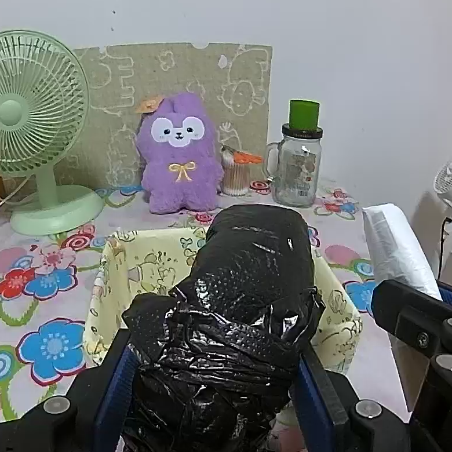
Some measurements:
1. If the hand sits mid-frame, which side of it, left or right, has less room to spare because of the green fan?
left
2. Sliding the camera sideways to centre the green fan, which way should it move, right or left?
left
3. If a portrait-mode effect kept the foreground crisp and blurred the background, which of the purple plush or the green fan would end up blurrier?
the purple plush
